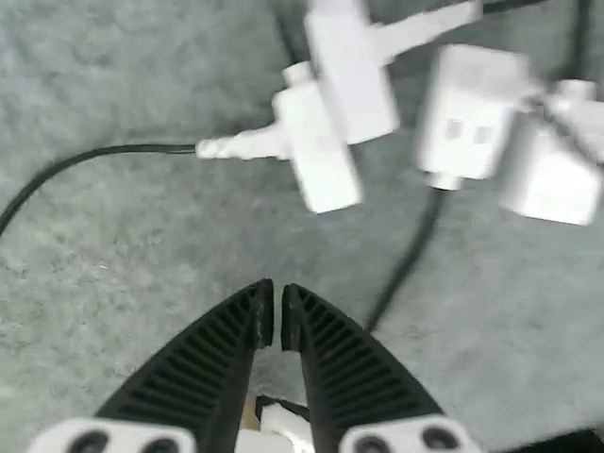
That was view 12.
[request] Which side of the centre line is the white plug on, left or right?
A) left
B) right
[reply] B
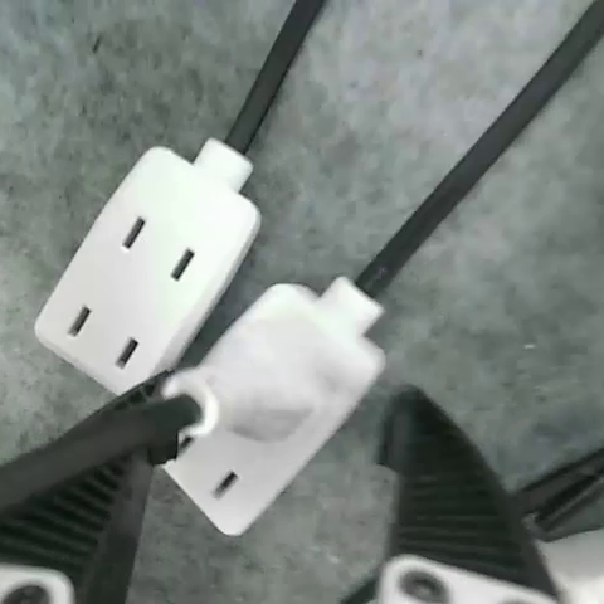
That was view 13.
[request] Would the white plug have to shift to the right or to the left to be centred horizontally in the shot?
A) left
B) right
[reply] B
